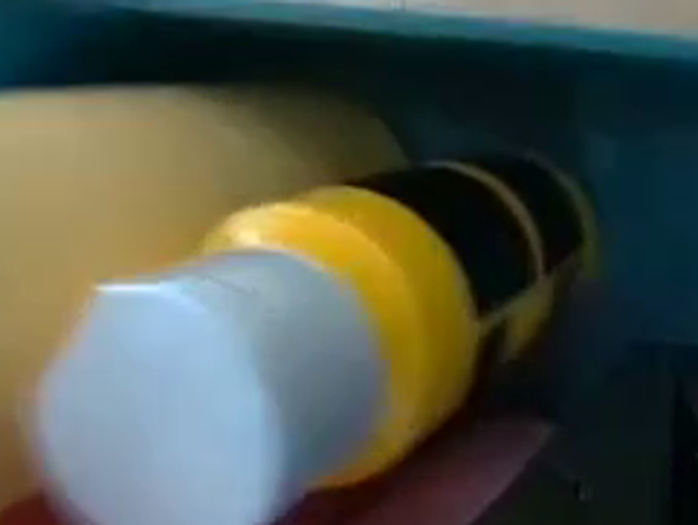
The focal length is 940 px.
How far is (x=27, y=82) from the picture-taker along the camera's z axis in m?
0.151

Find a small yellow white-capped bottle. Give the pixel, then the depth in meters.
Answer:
(302, 349), 0.085 meters

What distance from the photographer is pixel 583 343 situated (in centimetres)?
16.9

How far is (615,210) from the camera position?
16.1cm

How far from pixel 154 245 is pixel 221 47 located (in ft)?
0.164

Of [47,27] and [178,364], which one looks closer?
[178,364]

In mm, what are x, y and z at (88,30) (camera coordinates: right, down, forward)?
(-36, -33, 146)

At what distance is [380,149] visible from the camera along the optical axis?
16.0 centimetres

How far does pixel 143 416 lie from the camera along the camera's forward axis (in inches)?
3.39

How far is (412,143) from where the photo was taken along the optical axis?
0.167 m

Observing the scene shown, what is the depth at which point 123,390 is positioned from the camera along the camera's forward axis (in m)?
0.086

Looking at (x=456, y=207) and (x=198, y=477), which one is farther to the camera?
(x=456, y=207)

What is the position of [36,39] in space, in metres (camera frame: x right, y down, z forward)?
(-0.043, -0.032, 0.146)

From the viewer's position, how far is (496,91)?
0.160 meters

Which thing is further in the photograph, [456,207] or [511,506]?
[456,207]

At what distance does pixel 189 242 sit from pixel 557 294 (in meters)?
0.054
